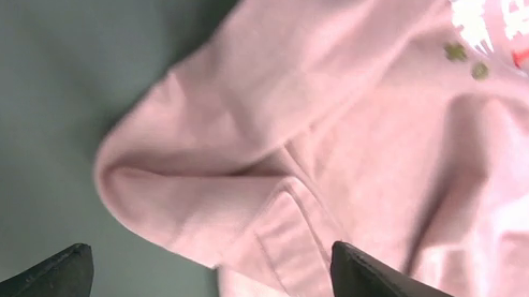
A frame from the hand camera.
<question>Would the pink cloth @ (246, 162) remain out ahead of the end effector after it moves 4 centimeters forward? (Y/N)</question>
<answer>Y</answer>
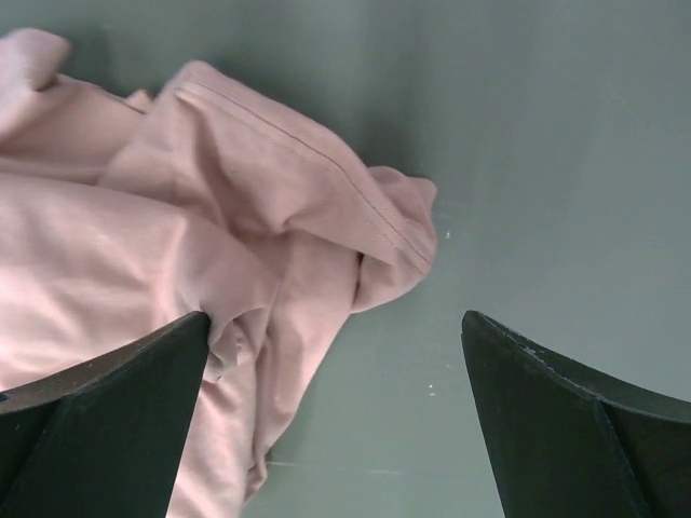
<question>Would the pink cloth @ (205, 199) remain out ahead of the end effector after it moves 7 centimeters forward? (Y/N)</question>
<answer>N</answer>
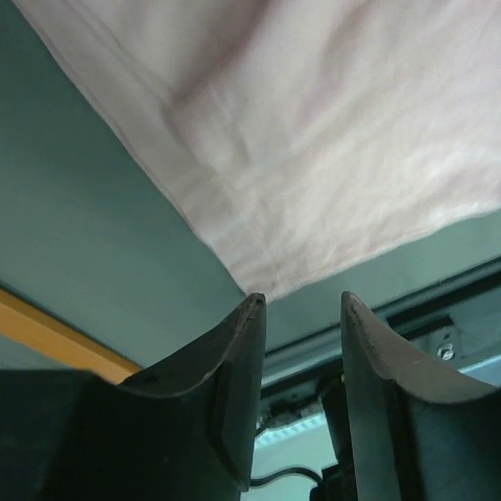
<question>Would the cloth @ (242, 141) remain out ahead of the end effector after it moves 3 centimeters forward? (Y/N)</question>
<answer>Y</answer>
